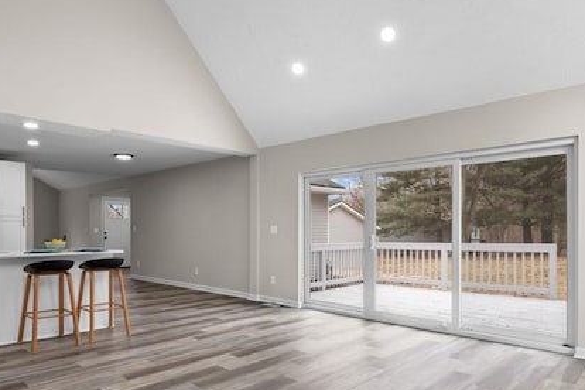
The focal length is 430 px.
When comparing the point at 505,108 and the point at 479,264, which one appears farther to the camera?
the point at 479,264

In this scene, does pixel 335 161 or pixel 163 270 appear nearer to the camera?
pixel 335 161

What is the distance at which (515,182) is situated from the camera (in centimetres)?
531

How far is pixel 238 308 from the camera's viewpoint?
19.9 ft

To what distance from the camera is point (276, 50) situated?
5084mm

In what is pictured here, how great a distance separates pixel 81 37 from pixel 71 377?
335cm

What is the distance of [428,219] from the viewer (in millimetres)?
5543

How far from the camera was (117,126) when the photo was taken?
463cm

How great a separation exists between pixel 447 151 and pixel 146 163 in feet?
16.6

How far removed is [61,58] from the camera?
410 cm

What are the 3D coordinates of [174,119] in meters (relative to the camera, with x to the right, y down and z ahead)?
(-1.53, -0.97, 5.33)

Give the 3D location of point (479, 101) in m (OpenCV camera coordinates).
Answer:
(1.91, -0.98, 4.80)

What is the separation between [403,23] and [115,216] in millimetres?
9115

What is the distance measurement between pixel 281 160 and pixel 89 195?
6.64 meters

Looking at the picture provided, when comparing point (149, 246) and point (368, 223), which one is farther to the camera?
point (149, 246)

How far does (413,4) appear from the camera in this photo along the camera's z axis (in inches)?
161

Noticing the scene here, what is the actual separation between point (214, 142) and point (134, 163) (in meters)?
2.39

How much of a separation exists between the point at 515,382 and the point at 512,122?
247cm

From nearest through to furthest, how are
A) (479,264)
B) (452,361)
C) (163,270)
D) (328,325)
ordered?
1. (452,361)
2. (328,325)
3. (479,264)
4. (163,270)

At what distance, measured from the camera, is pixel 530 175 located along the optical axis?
5.22 metres

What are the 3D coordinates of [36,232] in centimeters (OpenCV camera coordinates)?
(-722, 105, 1106)

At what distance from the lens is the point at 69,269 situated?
14.1 feet

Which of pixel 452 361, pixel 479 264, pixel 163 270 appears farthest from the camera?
pixel 163 270
